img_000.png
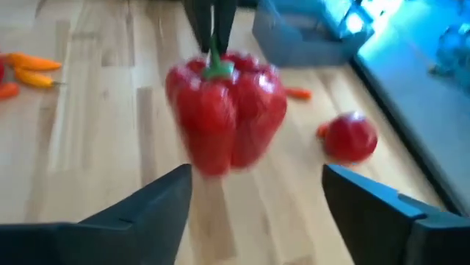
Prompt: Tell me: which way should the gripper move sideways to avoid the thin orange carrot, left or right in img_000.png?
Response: right

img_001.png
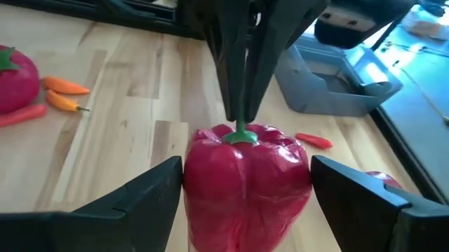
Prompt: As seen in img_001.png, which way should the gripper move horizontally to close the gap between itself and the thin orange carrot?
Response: left

